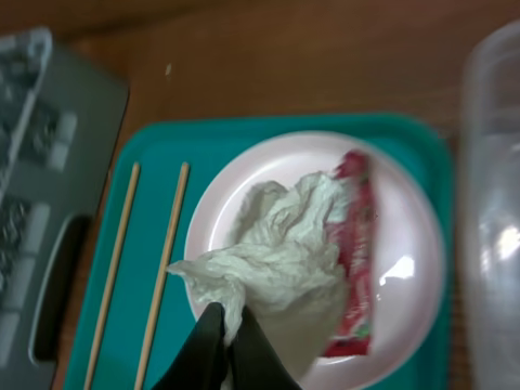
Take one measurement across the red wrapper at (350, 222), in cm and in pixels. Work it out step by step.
Real size ~ 13.5 cm
Endpoints: (347, 355), (352, 150)
Size in the image = sqrt((352 - 347)**2 + (355 - 150)**2) = 205 px
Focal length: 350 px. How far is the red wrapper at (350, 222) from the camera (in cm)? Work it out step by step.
Depth = focal length * real size / size in the image = 350 * 13.5 / 205 = 23.0 cm
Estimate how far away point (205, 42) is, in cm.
38.5
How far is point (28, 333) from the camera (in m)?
0.34
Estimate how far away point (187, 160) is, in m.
0.35
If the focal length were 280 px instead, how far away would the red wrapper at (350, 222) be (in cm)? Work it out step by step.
Depth = focal length * real size / size in the image = 280 * 13.5 / 205 = 18.4 cm
